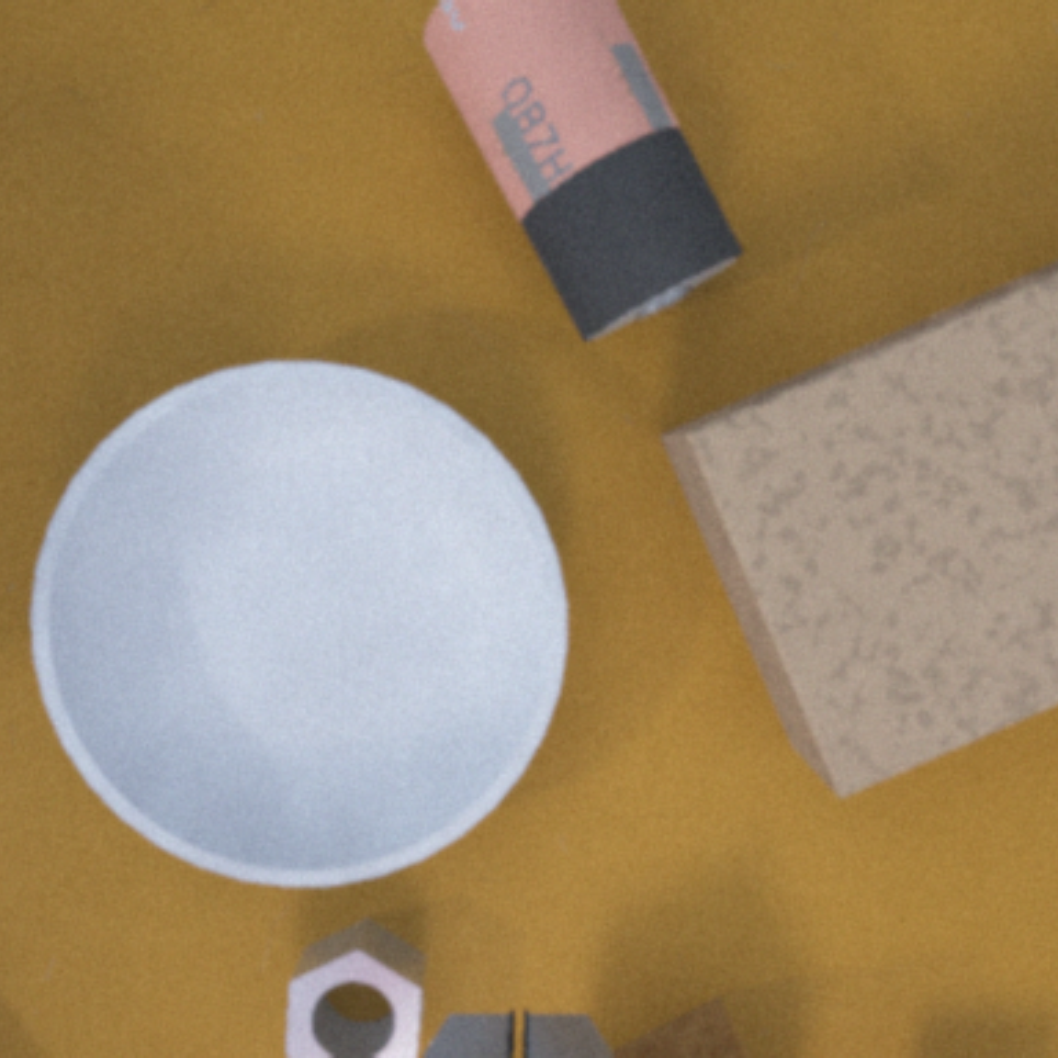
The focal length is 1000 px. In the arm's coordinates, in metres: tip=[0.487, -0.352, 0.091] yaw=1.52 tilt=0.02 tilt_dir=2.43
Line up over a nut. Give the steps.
Nut: at (370, 962)
Going straight down, the gripper lands at: (515, 769)
Offset right in the image: about -0.028 m
Offset up in the image: about -0.033 m
Image right, in the arm's axes = (cos(yaw), sin(yaw)) = (cos(1.52), sin(1.52)) = (0.051, 0.999)
Image up, in the arm's axes = (-sin(yaw), cos(yaw)) = (-0.999, 0.051)
Move = offset right * image right + offset up * image up = -0.028 * (0.051, 0.999) + (-0.033) * (-0.999, 0.051) = (0.032, -0.030) m
Goal = tip + move = (0.487, -0.352) + (0.032, -0.030) = (0.519, -0.382) m
Distance to move = sqrt(0.032^2 + (-0.030)^2) = 0.044 m
Lined up before moving (within 0.02 m)? 0.044 >= 0.02, so no
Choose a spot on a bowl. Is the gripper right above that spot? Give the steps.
Bowl: at (298, 624)
Going straight down, the gripper lands at: (515, 769)
Offset right in the image: about -0.044 m
Offset up in the image: about 0.032 m
Image right, in the arm's axes = (cos(yaw), sin(yaw)) = (cos(1.52), sin(1.52)) = (0.051, 0.999)
Image up, in the arm's axes = (-sin(yaw), cos(yaw)) = (-0.999, 0.051)
Move = offset right * image right + offset up * image up = -0.044 * (0.051, 0.999) + 0.032 * (-0.999, 0.051) = (-0.034, -0.042) m
Goal = tip + move = (0.487, -0.352) + (-0.034, -0.042) = (0.453, -0.394) m
Distance to move = sqrt((-0.034)^2 + (-0.042)^2) = 0.054 m
Lined up (within 0.02 m)? 0.054 >= 0.02, so no
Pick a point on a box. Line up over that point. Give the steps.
Box: at (993, 500)
Going straight down, the gripper lands at: (515, 769)
Offset right in the image: about 0.082 m
Offset up in the image: about 0.059 m
Image right, in the arm's axes = (cos(yaw), sin(yaw)) = (cos(1.52), sin(1.52)) = (0.051, 0.999)
Image up, in the arm's axes = (-sin(yaw), cos(yaw)) = (-0.999, 0.051)
Move = offset right * image right + offset up * image up = 0.082 * (0.051, 0.999) + 0.059 * (-0.999, 0.051) = (-0.055, 0.085) m
Goal = tip + move = (0.487, -0.352) + (-0.055, 0.085) = (0.432, -0.267) m
Distance to move = sqrt((-0.055)^2 + 0.085^2) = 0.101 m
Lined up before moving (within 0.02 m)? 0.101 >= 0.02, so no
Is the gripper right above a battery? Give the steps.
Battery: at (582, 152)
Going straight down, the gripper lands at: (515, 769)
Offset right in the image: about 0.010 m
Offset up in the image: about 0.117 m
Image right, in the arm's axes = (cos(yaw), sin(yaw)) = (cos(1.52), sin(1.52)) = (0.051, 0.999)
Image up, in the arm's axes = (-sin(yaw), cos(yaw)) = (-0.999, 0.051)
Move = offset right * image right + offset up * image up = 0.010 * (0.051, 0.999) + 0.117 * (-0.999, 0.051) = (-0.116, 0.016) m
Goal = tip + move = (0.487, -0.352) + (-0.116, 0.016) = (0.371, -0.336) m
Distance to move = sqrt((-0.116)^2 + 0.016^2) = 0.117 m
Lined up (within 0.02 m)? 0.117 >= 0.02, so no
